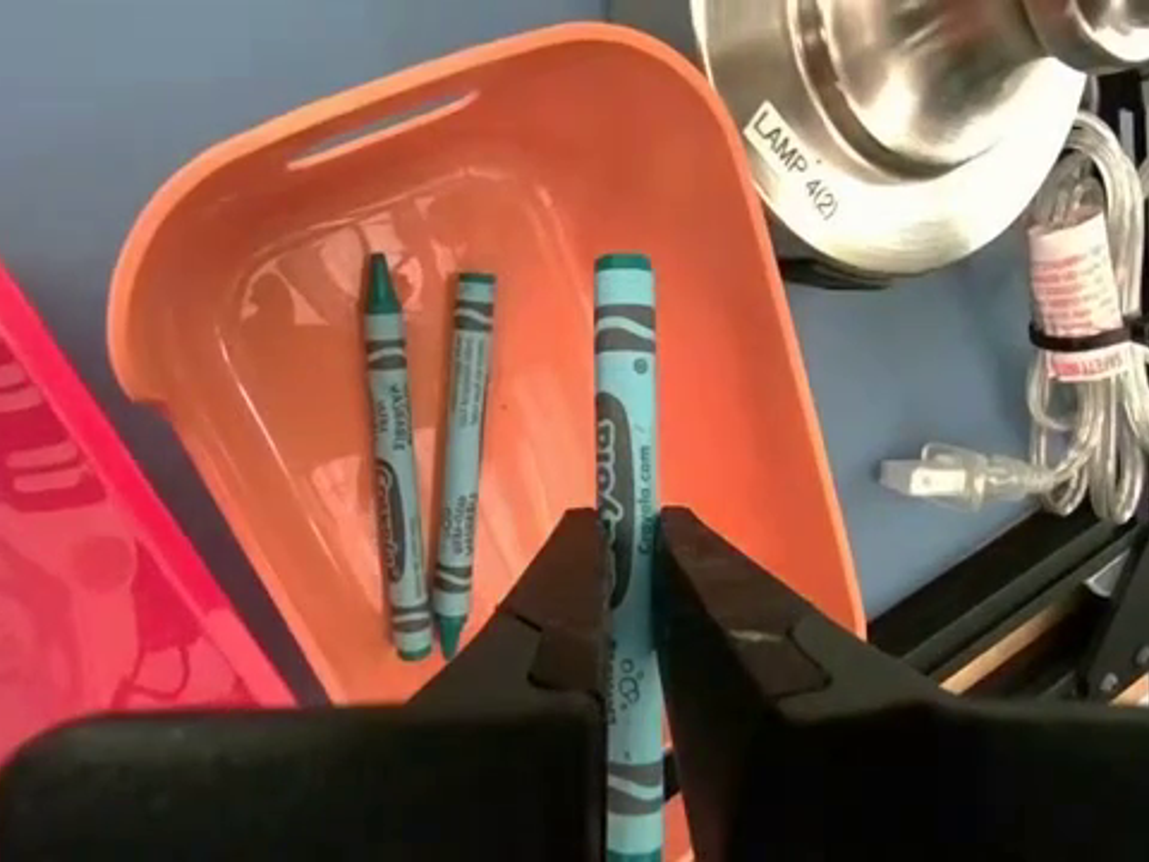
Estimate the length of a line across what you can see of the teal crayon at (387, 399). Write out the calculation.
Physical span ≈ 9.2 cm
Edge pixels: (375, 254), (411, 660)
Span in pixels = sqrt((411 - 375)^2 + (660 - 254)^2) = 408 px
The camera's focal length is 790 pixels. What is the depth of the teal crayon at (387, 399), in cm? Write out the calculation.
Distance = focal length * physical span / span in pixels = 790 * 9.2 / 408 = 17.8 cm
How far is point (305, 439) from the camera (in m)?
0.168
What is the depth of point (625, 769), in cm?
9.7
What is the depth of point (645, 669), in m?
0.099
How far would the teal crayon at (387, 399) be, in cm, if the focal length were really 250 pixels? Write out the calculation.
Distance = focal length * physical span / span in pixels = 250 * 9.2 / 408 = 5.6 cm
